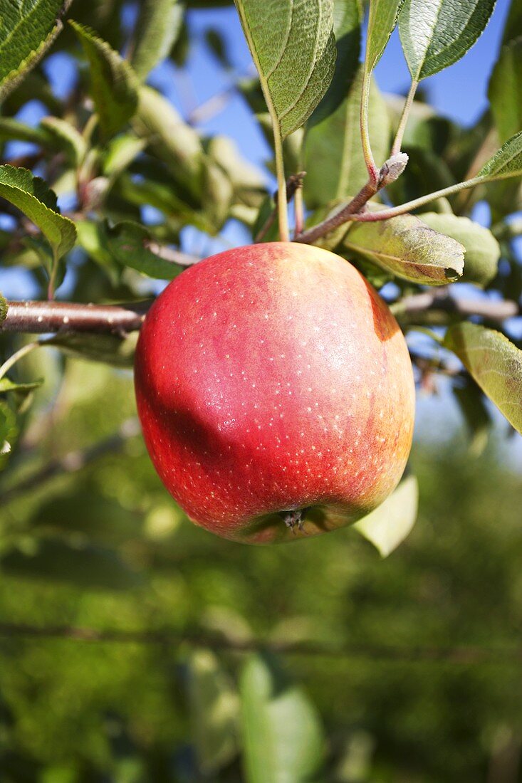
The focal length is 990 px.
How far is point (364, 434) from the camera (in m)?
0.26
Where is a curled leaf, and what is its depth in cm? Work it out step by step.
Location: (406, 249)
Edges: (347, 233), (463, 265)
Size in the image = √((463 - 347)² + (265 - 233)²) = 120 px
Actual size ≈ 3.2 cm
Depth = focal length · actual size / size in the image = 990 · 3.2 / 120 = 26.4 cm
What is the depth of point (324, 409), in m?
0.26
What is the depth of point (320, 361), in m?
0.26
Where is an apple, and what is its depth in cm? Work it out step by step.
Location: (273, 392)
Edges: (241, 249), (306, 533)
Size in the image = √((306 - 241)² + (533 - 249)²) = 291 px
Actual size ≈ 7.7 cm
Depth = focal length · actual size / size in the image = 990 · 7.7 / 291 = 26.2 cm
